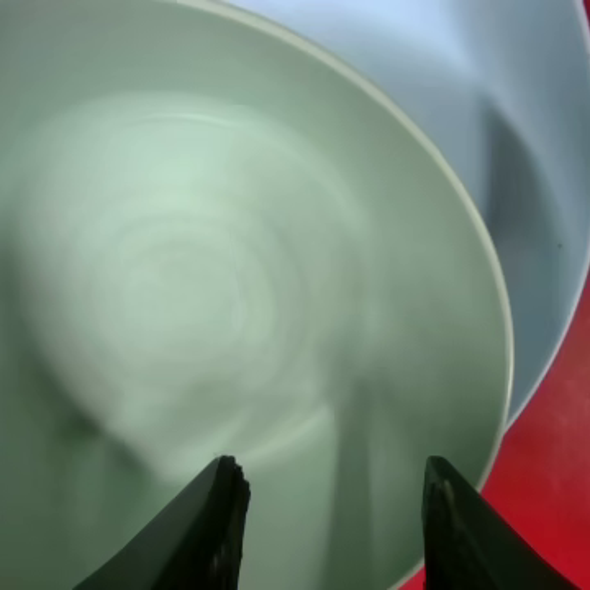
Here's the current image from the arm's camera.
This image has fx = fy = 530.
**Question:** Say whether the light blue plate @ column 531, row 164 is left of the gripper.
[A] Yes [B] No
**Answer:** [B] No

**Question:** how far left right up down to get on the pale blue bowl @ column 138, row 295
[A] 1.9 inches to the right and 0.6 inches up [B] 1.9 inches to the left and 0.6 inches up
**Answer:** [B] 1.9 inches to the left and 0.6 inches up

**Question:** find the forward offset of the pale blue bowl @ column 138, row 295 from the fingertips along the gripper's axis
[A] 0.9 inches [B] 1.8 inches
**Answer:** [B] 1.8 inches

